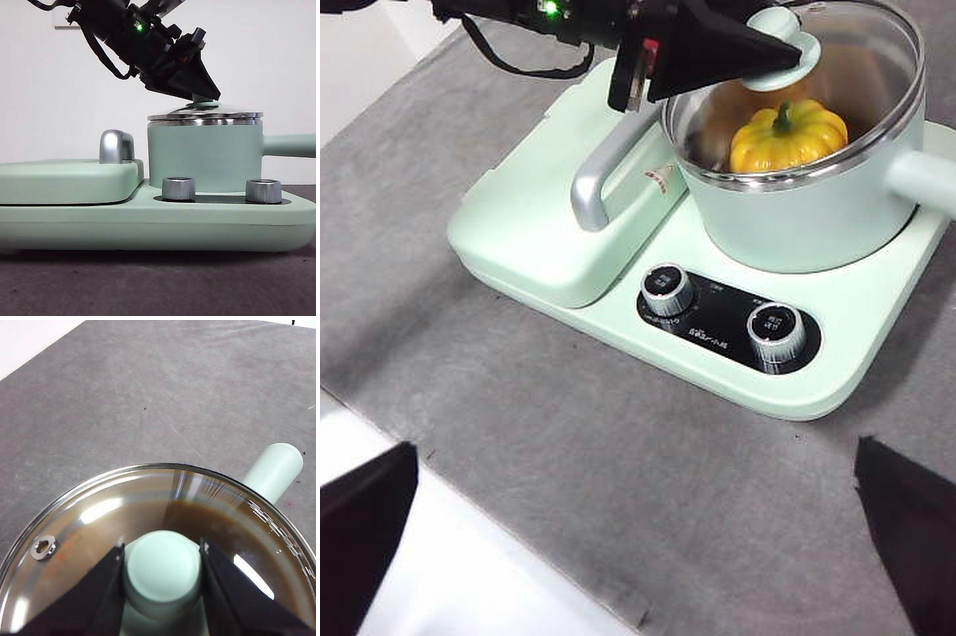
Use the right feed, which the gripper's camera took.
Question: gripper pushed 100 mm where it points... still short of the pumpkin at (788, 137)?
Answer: yes

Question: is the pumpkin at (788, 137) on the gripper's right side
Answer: yes

